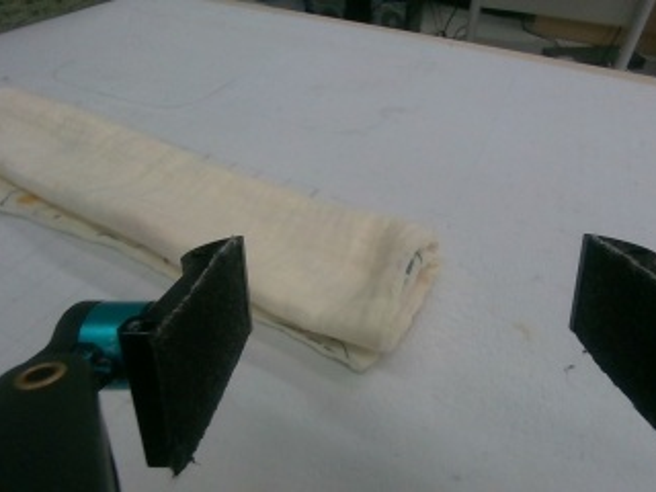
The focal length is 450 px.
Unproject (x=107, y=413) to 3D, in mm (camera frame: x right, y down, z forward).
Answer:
(-78, 59, 164)

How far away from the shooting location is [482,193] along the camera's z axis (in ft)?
0.827

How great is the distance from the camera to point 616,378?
0.084 m

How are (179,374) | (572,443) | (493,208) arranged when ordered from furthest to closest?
(493,208)
(572,443)
(179,374)

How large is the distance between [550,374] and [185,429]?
14.5 centimetres

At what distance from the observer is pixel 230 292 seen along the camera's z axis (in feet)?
0.315

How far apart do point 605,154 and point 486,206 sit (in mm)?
108

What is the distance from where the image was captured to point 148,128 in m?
0.312

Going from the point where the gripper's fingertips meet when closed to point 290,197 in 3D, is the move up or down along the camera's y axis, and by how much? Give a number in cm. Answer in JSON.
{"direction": "up", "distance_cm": 3.0}

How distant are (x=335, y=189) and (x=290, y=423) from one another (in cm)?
13.8

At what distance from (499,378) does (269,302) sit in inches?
3.70

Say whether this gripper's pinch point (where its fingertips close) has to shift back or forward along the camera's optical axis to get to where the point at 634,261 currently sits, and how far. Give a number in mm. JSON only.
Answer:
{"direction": "back", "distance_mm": 33}

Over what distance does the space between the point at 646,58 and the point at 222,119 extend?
2.473m

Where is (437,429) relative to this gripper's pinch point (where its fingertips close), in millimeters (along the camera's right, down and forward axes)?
(21, 58, 43)

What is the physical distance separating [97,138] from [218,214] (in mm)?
110

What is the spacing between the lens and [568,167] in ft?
0.885

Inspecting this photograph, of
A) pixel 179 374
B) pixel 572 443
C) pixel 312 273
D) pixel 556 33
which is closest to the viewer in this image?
pixel 179 374

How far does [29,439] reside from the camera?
0.171ft

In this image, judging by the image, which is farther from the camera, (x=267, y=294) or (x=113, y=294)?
(x=113, y=294)

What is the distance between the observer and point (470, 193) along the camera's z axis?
0.827 ft

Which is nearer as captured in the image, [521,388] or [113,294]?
[521,388]

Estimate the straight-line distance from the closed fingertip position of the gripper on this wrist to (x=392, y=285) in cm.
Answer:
5.4

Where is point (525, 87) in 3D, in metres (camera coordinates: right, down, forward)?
(0.163, -0.131, 0.353)

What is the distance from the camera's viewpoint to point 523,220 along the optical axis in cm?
23.3

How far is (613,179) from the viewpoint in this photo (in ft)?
0.851

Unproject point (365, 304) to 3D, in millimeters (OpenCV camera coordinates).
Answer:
(14, 21, 163)
